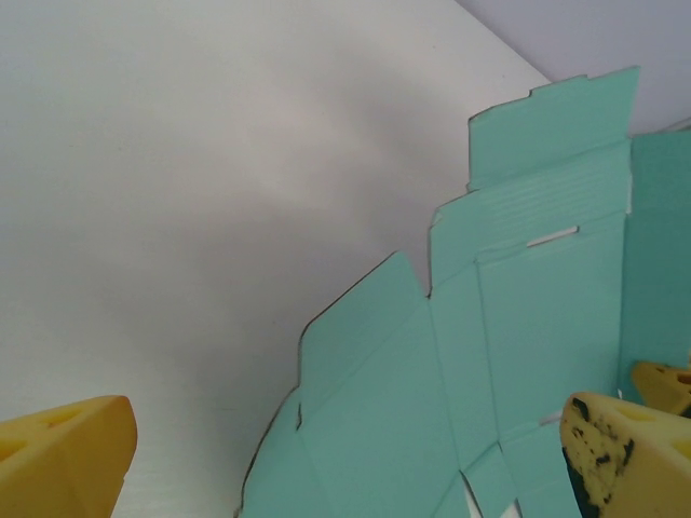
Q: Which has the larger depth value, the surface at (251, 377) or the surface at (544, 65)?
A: Looks like the surface at (544, 65).
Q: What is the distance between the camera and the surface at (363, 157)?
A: 12.4 inches from the camera.
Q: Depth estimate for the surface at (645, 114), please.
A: Maybe 26.6 inches.
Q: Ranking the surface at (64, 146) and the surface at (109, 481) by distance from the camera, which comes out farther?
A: The surface at (64, 146), by depth.
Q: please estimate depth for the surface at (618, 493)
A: 3.0 inches.
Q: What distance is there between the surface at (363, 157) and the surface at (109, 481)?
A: Approximately 10.5 inches.
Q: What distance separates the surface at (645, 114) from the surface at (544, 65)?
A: 9.0 inches
